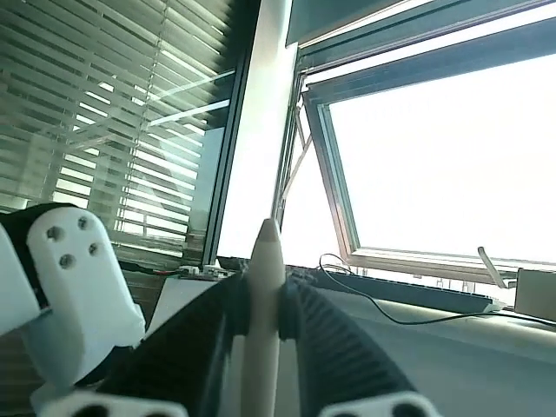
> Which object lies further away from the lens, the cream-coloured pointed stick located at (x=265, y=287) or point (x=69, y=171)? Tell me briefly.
Farther: point (x=69, y=171)
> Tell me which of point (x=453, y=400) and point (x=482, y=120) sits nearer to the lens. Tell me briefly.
That's point (x=453, y=400).
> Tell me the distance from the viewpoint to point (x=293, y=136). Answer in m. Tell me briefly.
About 0.881m.
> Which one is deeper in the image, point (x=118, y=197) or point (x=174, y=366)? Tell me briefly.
That's point (x=118, y=197).
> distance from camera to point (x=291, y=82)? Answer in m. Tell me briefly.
Roughly 0.879m from the viewpoint.
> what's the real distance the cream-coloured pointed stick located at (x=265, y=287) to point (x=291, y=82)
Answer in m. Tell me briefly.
About 0.813m apart.
